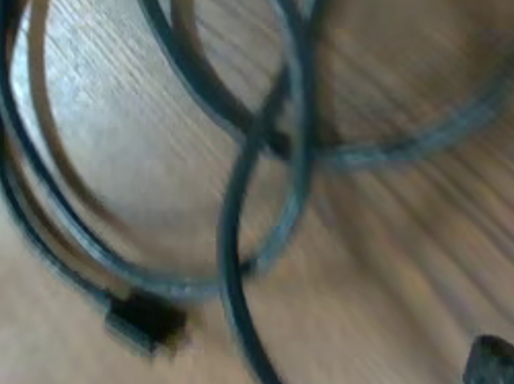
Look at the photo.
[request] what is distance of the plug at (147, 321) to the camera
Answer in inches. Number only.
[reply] 8.3
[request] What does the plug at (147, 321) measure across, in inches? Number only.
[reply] 0.7
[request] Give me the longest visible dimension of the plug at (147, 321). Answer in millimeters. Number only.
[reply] 24
